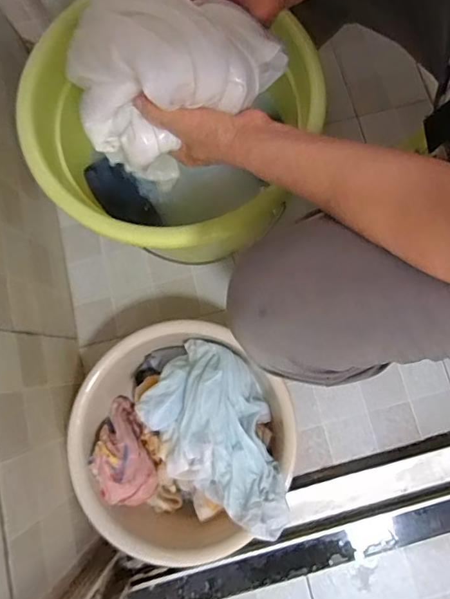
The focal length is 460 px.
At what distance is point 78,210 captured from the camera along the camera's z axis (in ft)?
1.658

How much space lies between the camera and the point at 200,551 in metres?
0.640

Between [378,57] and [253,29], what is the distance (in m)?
0.557

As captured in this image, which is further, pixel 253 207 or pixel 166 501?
pixel 166 501

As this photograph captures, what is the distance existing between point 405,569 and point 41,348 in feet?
2.082

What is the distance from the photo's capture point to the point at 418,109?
82.4 cm

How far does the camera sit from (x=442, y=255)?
0.961 feet

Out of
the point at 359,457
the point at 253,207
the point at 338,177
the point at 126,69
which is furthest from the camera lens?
the point at 359,457

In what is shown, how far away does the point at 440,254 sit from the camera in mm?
294

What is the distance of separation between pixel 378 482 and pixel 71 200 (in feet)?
1.981

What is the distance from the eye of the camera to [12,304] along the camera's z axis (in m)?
0.610

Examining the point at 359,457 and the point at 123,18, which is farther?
the point at 359,457

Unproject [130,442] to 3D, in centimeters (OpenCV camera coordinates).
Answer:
(-13.8, 20.8, 71.3)

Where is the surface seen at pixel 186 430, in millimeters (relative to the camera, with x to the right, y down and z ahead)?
(-52, 179, 666)

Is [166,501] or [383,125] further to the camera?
[383,125]

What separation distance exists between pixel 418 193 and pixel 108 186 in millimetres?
465

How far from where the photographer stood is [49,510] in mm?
603

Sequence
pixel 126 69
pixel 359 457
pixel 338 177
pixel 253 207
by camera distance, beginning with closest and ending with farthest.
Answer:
pixel 338 177, pixel 126 69, pixel 253 207, pixel 359 457

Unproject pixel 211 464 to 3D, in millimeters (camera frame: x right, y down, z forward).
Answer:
(-17, 223, 659)

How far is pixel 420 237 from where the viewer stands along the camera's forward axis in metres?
0.300

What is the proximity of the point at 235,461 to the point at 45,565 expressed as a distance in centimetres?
25.1

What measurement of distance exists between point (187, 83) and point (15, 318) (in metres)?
0.394

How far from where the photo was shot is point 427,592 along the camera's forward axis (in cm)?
71.8
